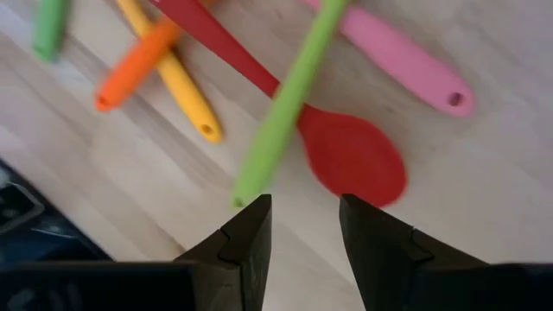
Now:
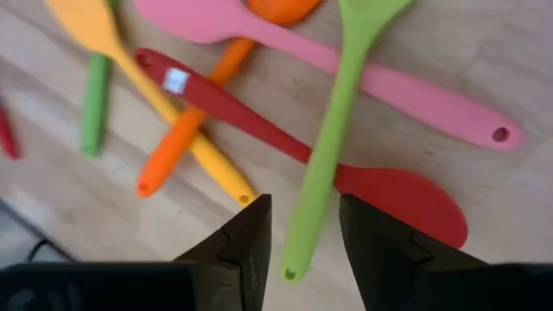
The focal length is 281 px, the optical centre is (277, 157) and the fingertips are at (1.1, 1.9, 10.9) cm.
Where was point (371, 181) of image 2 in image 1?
[330, 124]
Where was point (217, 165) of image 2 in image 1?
[183, 90]
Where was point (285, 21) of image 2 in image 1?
out of view
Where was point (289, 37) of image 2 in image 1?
out of view
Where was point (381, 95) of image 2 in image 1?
[357, 40]
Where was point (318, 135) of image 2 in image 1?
[288, 72]
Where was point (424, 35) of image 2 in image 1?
out of view
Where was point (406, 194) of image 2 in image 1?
[360, 142]
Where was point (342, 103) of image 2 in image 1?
[317, 44]
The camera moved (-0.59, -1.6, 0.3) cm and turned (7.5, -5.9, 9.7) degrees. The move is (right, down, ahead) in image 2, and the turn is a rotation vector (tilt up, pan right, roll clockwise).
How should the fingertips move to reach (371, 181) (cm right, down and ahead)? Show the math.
In image 1: (330, 124)
Lens distortion: small
Corrected for the turn = (330, 124) rotated by (-7.5, 5.9, -9.7) degrees = (357, 149)
Shift in y = 149 - 181 = -32 px
Pixels from centre = 149 - 157 = -8 px
Depth = (focal length · move down - pixels from centre · move ahead) / shift = (281 · (-1.6) - (-8) · 0.3) / (-32) = (-449.6 - (-2.4)) / (-32) = -447.2 / (-32) = 14.0 cm
Right of the camera = (x - centre x) · depth / focal length = (371 - 277) · 14.0 / 281 = 4.7 cm
Down from the camera = (y - centre y) · depth / focal length = (181 - 157) · 14.0 / 281 = 1.2 cm
Offset = (right, down, depth) - fingertips = (4.7, 1.2, 14.0) - (1.1, 1.9, 10.9) = (3.6, -0.7, 3.1) cm
Between the fingers? no
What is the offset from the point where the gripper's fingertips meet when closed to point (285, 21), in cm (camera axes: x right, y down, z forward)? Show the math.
In image 1: out of view, so can't triangulate
Depth ≈ 14.1 cm
Right of the camera = (x - centre x) · depth / focal length = (285 - 277) · 14.1 / 281 = 0.4 cm
Down from the camera = (y - centre y) · depth / focal length = (21 - 157) · 14.1 / 281 = -6.8 cm
Offset = (right, down, depth) - fingertips = (0.4, -6.8, 14.1) - (1.1, 1.9, 10.9) = (-0.7, -8.7, 3.2) cm
Between the fingers? no
